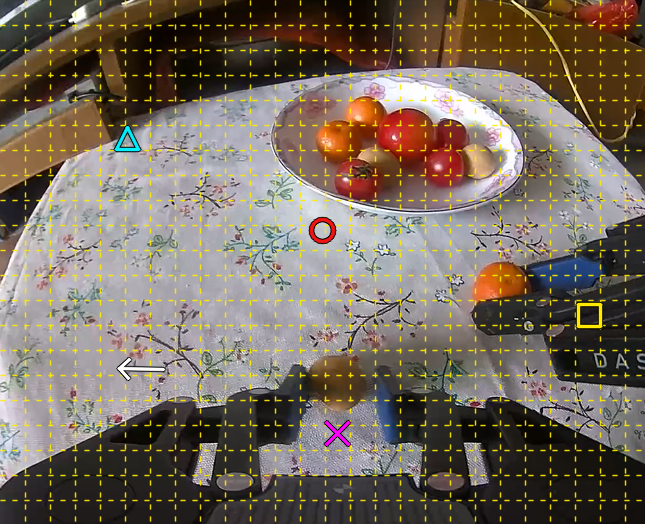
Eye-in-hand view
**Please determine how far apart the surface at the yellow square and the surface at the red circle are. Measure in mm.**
163 millimetres

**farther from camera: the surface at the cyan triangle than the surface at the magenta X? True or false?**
true

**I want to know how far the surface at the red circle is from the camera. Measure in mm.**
228 millimetres

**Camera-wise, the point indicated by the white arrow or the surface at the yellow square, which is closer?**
the surface at the yellow square

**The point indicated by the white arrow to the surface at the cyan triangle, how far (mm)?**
270 millimetres

